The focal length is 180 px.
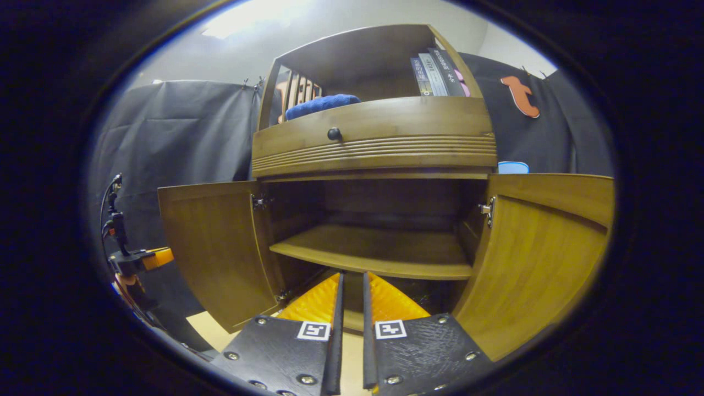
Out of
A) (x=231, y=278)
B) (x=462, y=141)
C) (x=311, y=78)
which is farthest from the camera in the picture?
(x=311, y=78)

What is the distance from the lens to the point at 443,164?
232 millimetres

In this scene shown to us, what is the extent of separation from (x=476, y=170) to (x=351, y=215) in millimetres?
553

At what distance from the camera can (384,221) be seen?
659 millimetres

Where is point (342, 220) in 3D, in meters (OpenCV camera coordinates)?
(-0.044, 0.086, 0.737)

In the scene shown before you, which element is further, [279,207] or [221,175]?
[221,175]

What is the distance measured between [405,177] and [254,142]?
394 mm

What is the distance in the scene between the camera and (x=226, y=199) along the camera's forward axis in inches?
12.65

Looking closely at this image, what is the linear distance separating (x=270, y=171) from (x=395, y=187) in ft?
1.417

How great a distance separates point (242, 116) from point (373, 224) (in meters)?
1.006

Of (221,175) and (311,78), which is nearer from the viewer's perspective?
(311,78)

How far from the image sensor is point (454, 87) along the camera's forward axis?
0.272m

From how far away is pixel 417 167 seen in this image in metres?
0.256

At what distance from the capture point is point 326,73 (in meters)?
0.579

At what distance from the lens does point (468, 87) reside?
0.719 feet

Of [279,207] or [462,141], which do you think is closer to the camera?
[462,141]

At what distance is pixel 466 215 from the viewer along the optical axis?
404 mm

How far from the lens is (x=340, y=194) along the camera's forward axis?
2.399 ft

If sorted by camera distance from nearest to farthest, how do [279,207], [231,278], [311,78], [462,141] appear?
[462,141]
[231,278]
[279,207]
[311,78]

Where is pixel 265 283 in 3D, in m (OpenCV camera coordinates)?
(-0.248, 0.263, 0.411)

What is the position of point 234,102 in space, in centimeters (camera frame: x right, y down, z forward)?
(-72.1, -69.1, 72.7)

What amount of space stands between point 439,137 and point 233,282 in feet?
1.792

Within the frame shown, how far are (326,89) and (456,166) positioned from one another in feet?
2.586
